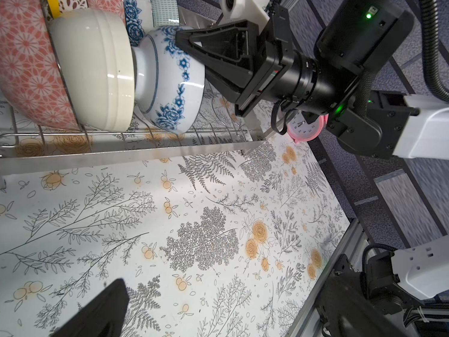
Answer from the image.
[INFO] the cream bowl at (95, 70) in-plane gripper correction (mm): 110 to the left, 82 up
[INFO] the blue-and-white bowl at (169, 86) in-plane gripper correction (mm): 53 to the left, 68 up
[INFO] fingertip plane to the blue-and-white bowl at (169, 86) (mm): 150
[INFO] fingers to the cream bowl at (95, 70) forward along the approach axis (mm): 129
